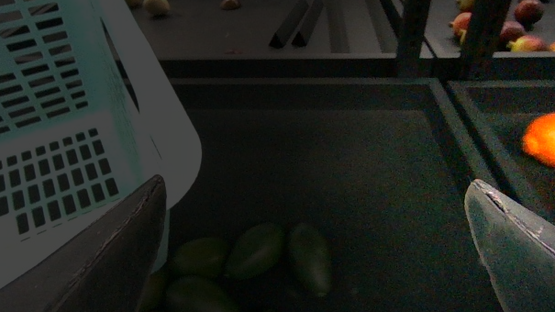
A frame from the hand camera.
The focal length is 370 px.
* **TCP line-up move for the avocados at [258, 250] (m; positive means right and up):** -0.04, -0.33
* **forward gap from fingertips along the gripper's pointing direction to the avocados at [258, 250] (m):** 0.24
